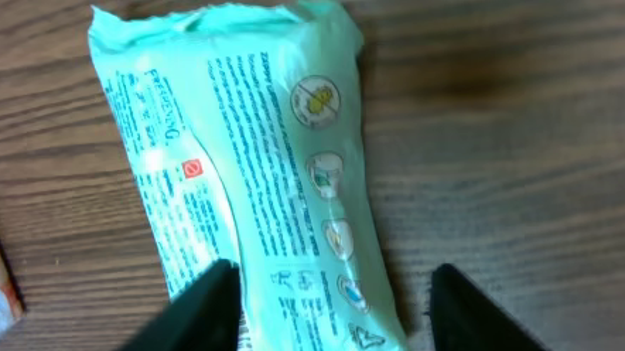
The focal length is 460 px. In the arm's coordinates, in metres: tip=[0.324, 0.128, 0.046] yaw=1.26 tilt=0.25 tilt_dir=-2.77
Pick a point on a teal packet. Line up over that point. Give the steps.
Teal packet: at (228, 77)
Spot straight below the gripper: (364, 198)
Error right in the image ≈ -0.036 m
Error up in the image ≈ 0.038 m
Image right, in the arm's axes = (cos(yaw), sin(yaw)) = (cos(1.26), sin(1.26)) = (0.306, 0.952)
Image up, in the arm's axes = (-sin(yaw), cos(yaw)) = (-0.952, 0.306)
Move = error right * image right + error up * image up = -0.036 * (0.306, 0.952) + 0.038 * (-0.952, 0.306) = (-0.047, -0.023) m
New position = tip + move = (0.324, 0.128) + (-0.047, -0.023) = (0.277, 0.105) m
Distance to move = sqrt((-0.047)^2 + (-0.023)^2) = 0.052 m
Lined up before moving (within 0.02 m)? 0.052 >= 0.02, so no
